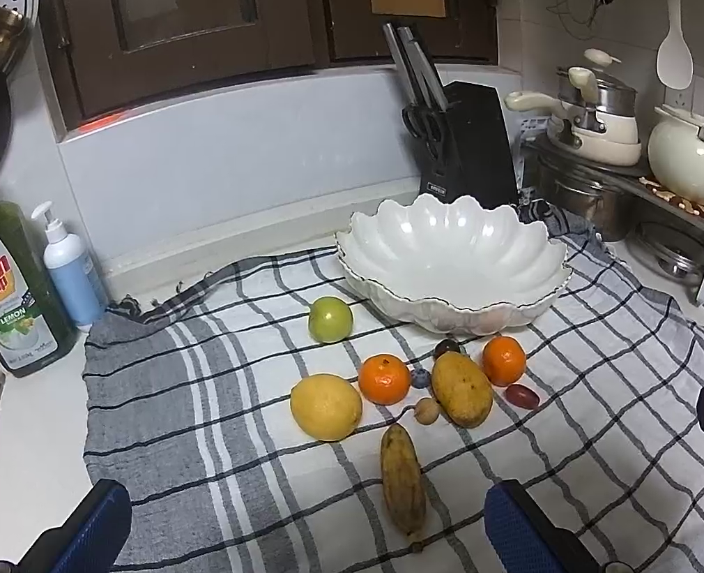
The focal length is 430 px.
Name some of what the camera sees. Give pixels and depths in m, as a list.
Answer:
- pump bottle [72, 271]: 0.457 m
- banana [403, 490]: 0.285 m
- lemon [325, 407]: 0.327 m
- red date [522, 396]: 0.368 m
- mango [461, 389]: 0.354 m
- green apple [330, 320]: 0.439 m

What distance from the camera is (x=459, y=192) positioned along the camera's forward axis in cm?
62.3

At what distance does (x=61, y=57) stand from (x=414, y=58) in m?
0.477

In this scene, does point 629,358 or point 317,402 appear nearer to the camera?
point 317,402

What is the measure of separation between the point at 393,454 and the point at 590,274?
0.436 m

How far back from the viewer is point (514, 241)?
1.879ft

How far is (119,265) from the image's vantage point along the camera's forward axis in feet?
1.825

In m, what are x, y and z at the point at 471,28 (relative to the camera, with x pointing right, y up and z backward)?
(0.240, 0.508, -0.706)

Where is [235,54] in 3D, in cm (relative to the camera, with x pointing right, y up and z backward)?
(-15.2, 33.5, -52.8)

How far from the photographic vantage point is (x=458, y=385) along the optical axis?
1.174ft

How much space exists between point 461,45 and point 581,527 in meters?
0.790

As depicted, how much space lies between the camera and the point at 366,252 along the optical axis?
0.565m

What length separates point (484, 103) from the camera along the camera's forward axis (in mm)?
571

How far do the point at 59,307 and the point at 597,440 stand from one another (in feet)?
2.061

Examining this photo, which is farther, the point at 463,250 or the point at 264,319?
the point at 463,250

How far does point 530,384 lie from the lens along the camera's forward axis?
1.301ft

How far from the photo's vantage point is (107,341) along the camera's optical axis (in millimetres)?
468
